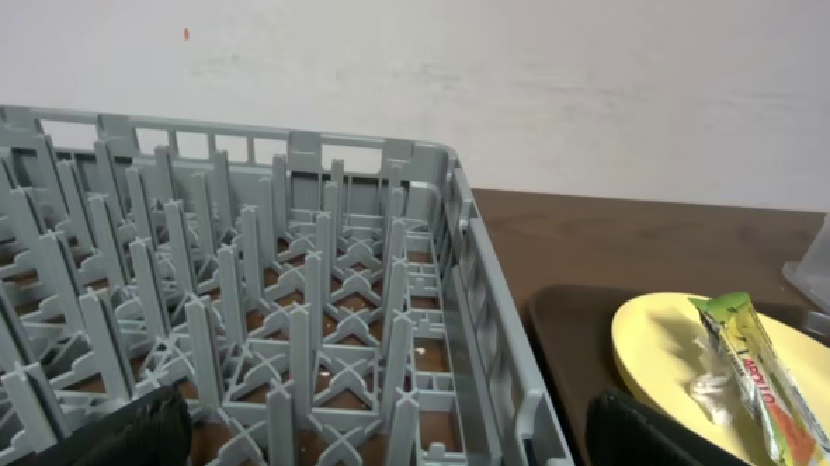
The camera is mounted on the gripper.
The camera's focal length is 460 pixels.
**Question:** with the yellow plate at (656, 327) stationary, does the gripper need to move left to line up with it?
**Answer:** no

**Question:** Which sideways direction is toward the long green-and-orange snack wrapper for the gripper, left or right?
**Answer:** right

**Question:** If the goal is alignment with the white tissue, is the correct sideways move for the gripper right or left?
**Answer:** right

